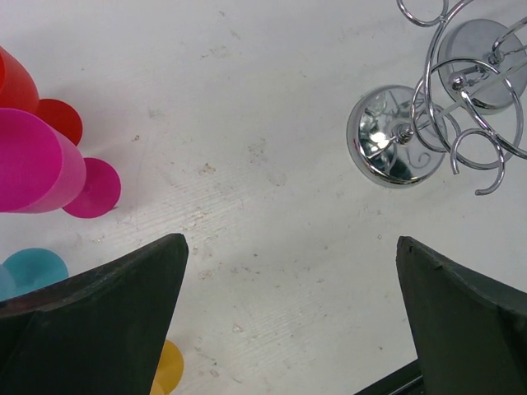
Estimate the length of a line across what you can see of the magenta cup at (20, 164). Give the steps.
Actual size ≈ 8.1 cm
Endpoints: (20, 110), (20, 212)
Apparent size = 212 − 110 = 102 px
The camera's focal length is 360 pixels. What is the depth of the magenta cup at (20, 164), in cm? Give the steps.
Depth = focal length × actual size ÷ apparent size = 360 × 8.1 ÷ 102 = 28.6 cm
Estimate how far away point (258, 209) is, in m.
0.468
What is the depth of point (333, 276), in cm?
47.9
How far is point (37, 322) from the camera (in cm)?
6.7
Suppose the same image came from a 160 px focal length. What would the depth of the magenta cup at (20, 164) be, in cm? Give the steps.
Depth = focal length × actual size ÷ apparent size = 160 × 8.1 ÷ 102 = 12.7 cm
